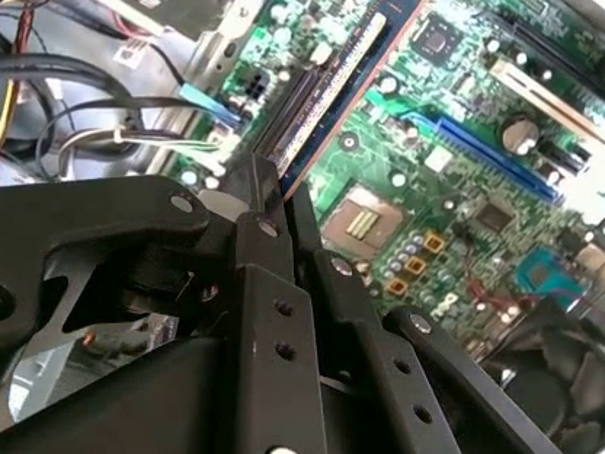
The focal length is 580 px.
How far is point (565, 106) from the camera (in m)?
0.310
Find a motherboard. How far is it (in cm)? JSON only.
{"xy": [466, 128], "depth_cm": 33.1}
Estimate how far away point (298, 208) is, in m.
0.143
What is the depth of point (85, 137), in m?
0.284
